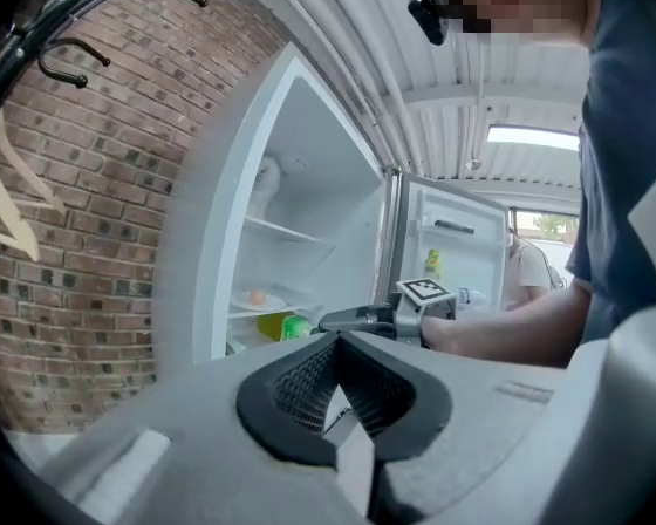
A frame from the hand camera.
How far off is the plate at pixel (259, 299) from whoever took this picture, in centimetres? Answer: 44.1 cm
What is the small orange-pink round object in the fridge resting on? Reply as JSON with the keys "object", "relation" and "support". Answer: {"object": "small orange-pink round object", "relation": "on", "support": "white plate"}
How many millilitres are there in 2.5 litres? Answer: There are 2,500 millilitres in 2.5 litres.
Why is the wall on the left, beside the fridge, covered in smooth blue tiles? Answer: The wall on the left isn't covered in blue tiles; it's made of brown and reddish bricks.
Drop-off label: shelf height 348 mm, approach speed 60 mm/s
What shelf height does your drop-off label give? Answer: 348 mm
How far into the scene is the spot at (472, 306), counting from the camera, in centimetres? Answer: 44.1 cm
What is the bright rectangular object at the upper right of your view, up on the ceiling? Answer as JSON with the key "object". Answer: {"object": "ceiling light"}
